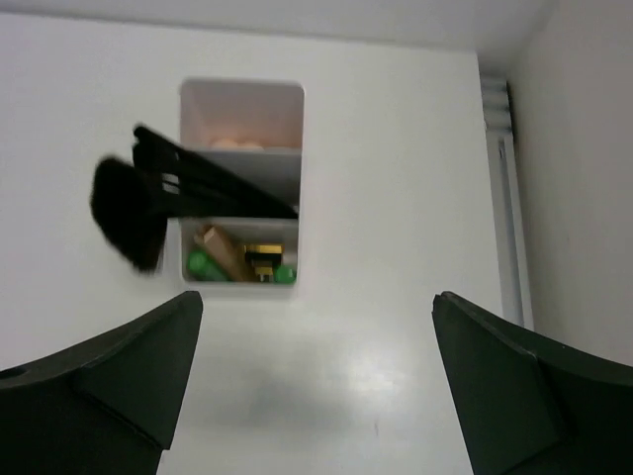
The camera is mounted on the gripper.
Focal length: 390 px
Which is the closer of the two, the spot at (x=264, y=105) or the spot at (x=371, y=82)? Pretty sure it's the spot at (x=264, y=105).
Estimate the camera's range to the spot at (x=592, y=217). 34.5 centimetres, roughly.
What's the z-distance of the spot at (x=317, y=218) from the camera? Looks like 40.3 centimetres.
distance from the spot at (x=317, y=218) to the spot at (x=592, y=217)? Estimated: 25.4 centimetres.
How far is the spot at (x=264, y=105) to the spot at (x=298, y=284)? The distance is about 16.7 centimetres.
